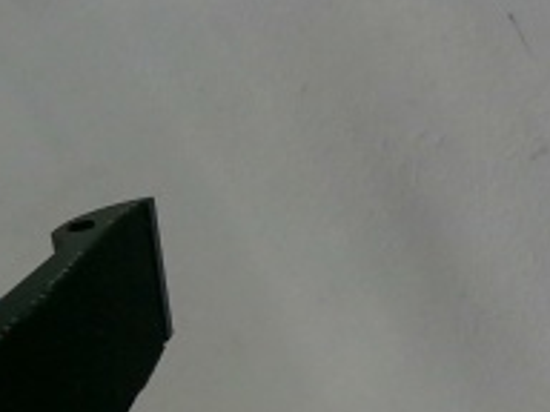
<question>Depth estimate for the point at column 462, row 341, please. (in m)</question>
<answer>0.207 m.</answer>
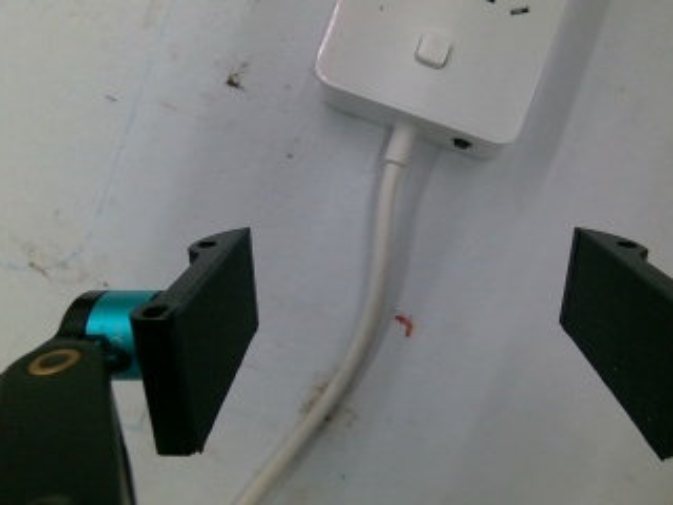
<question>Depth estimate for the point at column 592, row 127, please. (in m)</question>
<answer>0.200 m.</answer>
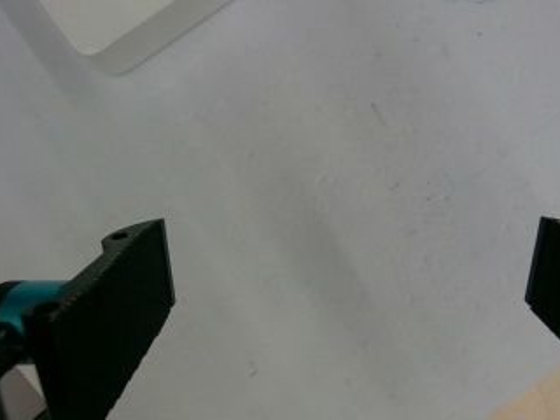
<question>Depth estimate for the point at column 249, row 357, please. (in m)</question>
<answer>0.212 m.</answer>
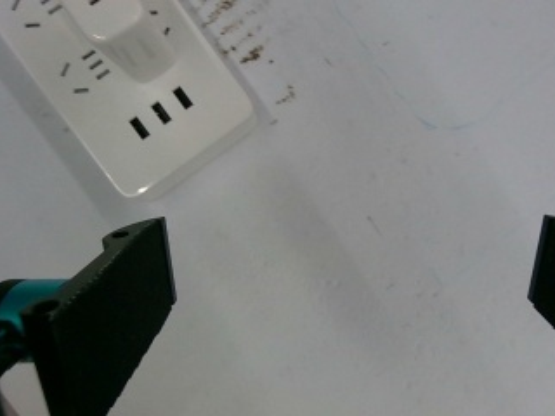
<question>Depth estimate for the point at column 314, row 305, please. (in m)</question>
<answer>0.234 m.</answer>
